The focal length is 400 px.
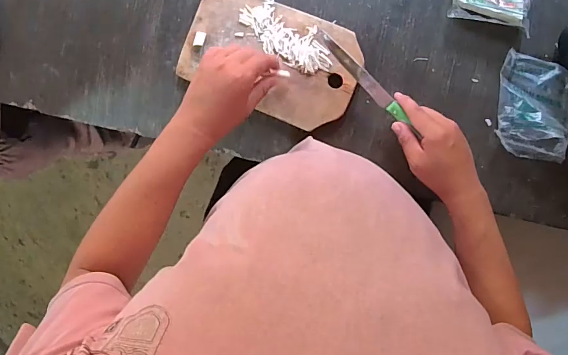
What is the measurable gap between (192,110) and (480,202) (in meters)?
0.383

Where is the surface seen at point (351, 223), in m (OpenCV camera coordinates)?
(0.061, 0.041, 0.355)

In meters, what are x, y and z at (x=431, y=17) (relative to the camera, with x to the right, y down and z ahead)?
(0.226, -0.238, 0.534)

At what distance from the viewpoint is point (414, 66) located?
555mm

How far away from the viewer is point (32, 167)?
0.993 m

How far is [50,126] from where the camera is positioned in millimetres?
992

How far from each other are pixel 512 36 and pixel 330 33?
0.959 ft

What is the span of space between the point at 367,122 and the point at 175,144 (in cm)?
28.6

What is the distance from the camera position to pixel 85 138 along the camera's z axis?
4.109 feet

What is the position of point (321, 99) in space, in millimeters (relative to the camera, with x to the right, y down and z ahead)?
(55, -113, 574)

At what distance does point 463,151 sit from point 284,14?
0.322 m

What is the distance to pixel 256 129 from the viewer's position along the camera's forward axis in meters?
0.614

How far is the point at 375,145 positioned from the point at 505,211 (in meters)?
0.240

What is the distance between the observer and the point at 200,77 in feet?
1.610

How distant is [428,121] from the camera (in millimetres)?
487

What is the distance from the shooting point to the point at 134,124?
2.167 feet

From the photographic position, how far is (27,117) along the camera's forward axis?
2.976ft
